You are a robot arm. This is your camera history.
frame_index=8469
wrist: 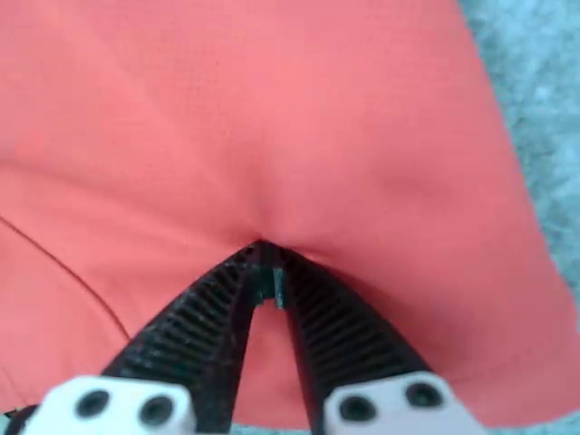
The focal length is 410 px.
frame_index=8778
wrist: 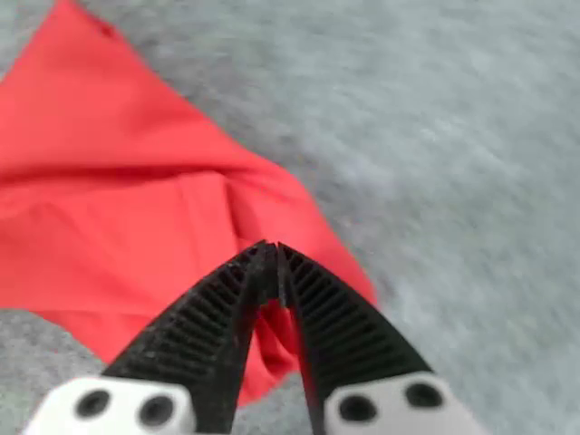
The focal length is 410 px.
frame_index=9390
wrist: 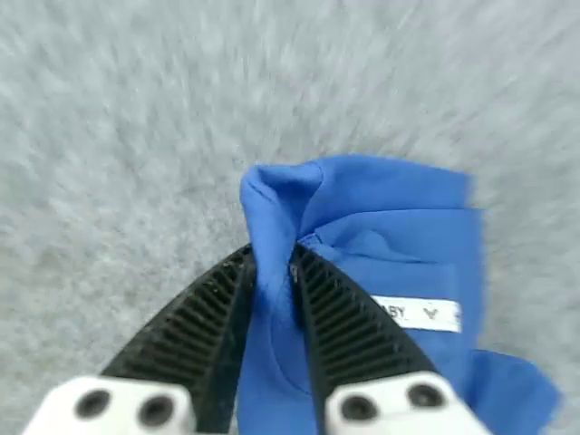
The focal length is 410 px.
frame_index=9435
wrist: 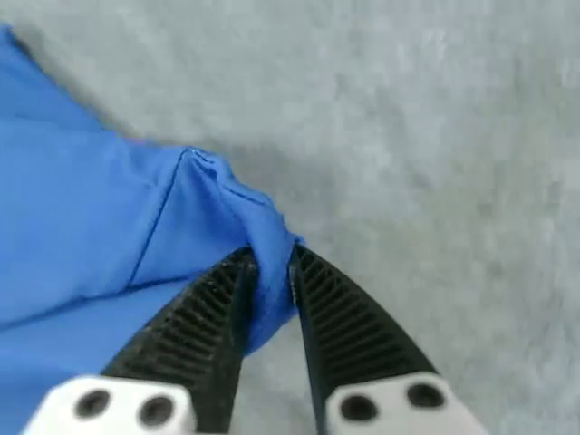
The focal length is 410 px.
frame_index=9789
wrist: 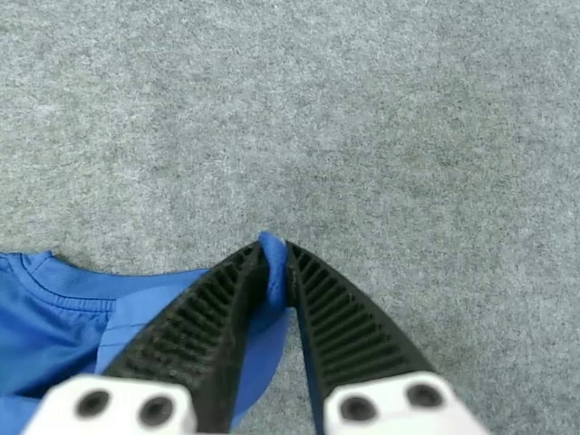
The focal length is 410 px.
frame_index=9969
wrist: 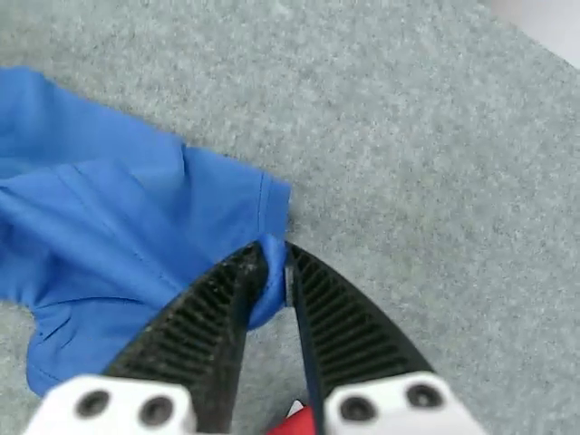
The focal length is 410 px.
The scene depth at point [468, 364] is 37.4 cm.
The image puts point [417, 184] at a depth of 37.0 cm.
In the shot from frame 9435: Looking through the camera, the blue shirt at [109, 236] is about 13.4 cm away.
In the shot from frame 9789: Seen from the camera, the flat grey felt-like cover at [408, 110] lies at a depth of 29.7 cm.
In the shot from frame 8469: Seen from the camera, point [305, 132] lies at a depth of 10.4 cm.
